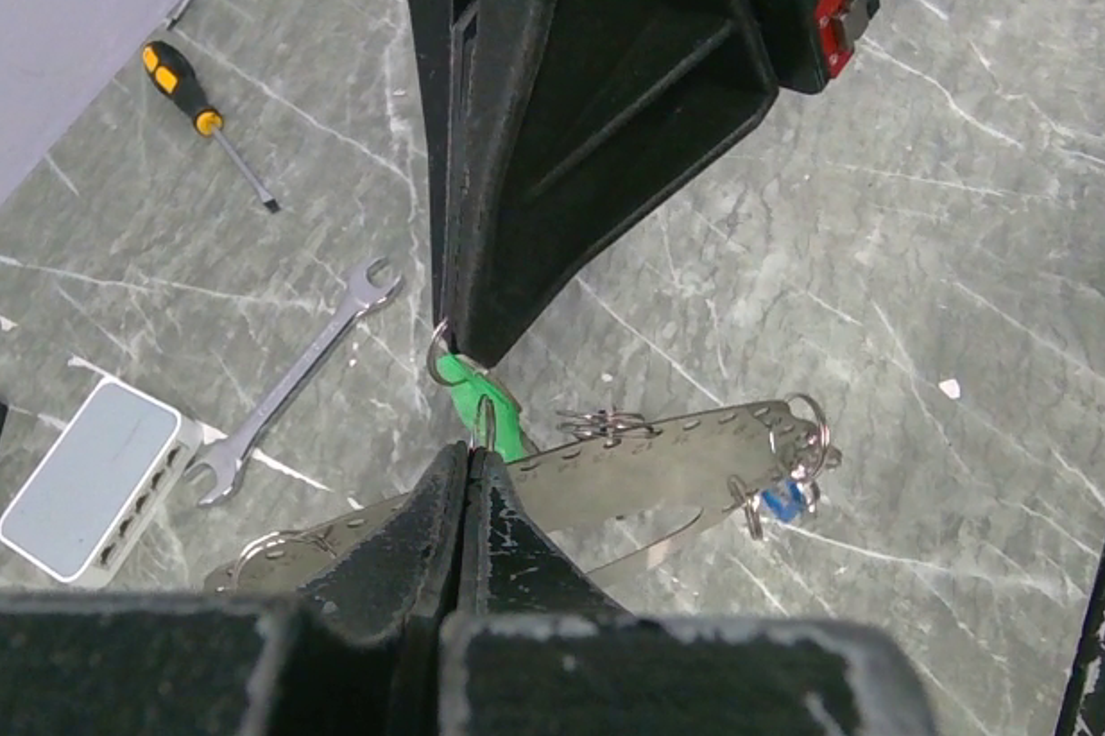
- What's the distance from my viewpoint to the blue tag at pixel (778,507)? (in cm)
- 34.6 cm.
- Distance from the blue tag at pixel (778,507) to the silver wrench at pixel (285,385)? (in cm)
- Approximately 27.0 cm.
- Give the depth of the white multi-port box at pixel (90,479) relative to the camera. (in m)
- 0.417 m, roughly.
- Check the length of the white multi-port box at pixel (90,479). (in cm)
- Around 10.3 cm, longest side.
